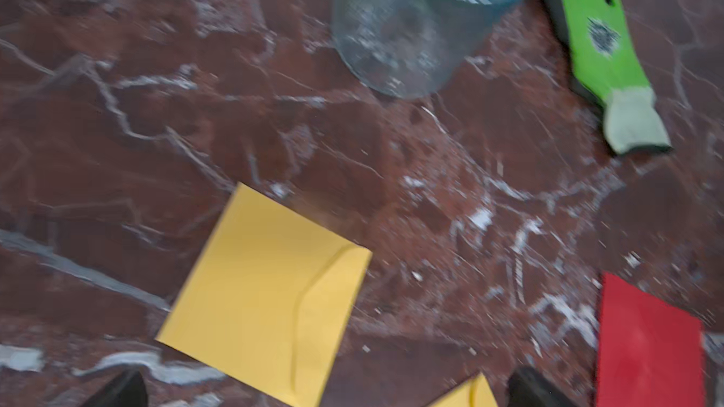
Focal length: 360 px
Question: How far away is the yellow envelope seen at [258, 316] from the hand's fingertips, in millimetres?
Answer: 160 mm

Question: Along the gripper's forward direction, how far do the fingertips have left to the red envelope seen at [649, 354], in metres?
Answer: 0.150 m

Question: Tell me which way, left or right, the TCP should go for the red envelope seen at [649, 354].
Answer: right

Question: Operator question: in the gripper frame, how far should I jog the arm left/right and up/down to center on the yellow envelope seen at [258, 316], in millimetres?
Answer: 46 mm to the left; 98 mm down

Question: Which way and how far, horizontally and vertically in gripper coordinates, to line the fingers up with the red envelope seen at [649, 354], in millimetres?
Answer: 275 mm to the right; 173 mm down

